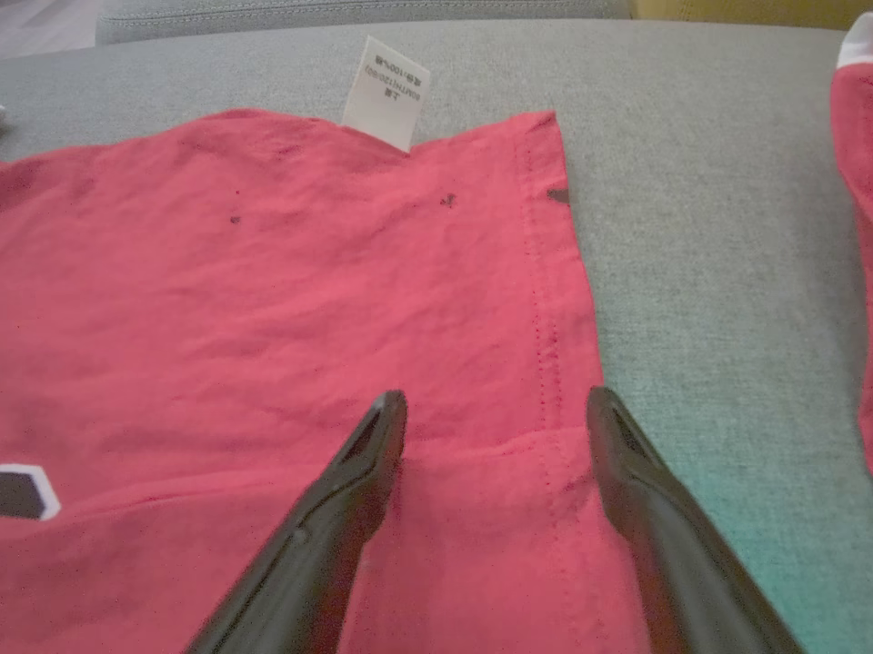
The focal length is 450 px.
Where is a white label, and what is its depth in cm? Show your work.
Location: (392, 80)
Endpoints: (374, 136), (401, 54)
Size in pixels = √((401 − 374)² + (136 − 54)²) = 86 px
Actual size ≈ 3.2 cm
Depth = focal length × actual size / size in pixels = 450 × 3.2 / 86 = 16.7 cm
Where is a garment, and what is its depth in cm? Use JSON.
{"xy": [182, 284], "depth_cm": 13.8}
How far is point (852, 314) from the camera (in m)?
0.142
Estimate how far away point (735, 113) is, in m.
0.206
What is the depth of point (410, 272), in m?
0.139
